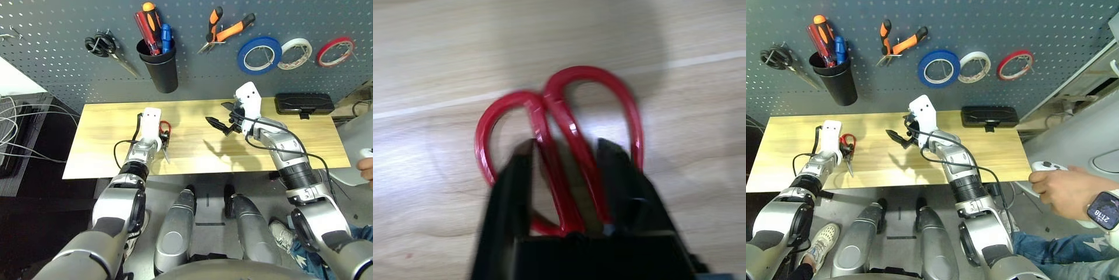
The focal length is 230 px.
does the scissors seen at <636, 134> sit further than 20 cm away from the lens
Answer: nope
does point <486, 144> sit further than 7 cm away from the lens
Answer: yep
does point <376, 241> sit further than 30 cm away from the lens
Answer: nope
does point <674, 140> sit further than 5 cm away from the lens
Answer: yep
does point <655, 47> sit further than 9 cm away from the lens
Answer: yep
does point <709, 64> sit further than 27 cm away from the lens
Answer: nope
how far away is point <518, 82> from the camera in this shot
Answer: 13.7 cm
